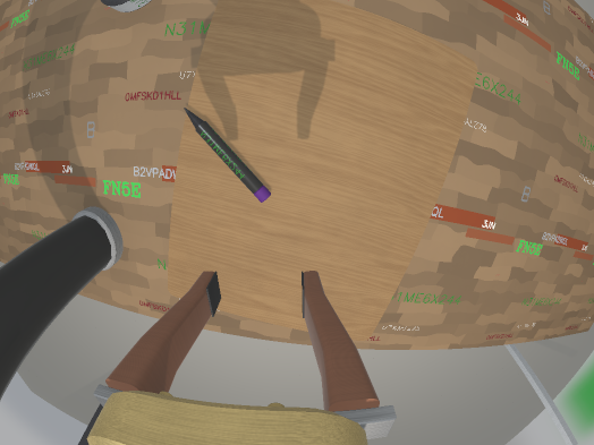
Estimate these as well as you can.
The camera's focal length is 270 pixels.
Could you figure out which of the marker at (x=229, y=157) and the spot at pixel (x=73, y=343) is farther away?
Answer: spot at pixel (x=73, y=343)
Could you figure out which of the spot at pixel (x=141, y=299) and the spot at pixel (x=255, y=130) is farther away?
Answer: spot at pixel (x=141, y=299)
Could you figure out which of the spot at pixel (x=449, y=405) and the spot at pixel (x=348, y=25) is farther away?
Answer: spot at pixel (x=449, y=405)
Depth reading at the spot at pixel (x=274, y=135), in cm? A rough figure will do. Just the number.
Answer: 26
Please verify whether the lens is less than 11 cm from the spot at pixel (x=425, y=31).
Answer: no
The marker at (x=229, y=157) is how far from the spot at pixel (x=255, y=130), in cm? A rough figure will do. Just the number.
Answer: 4
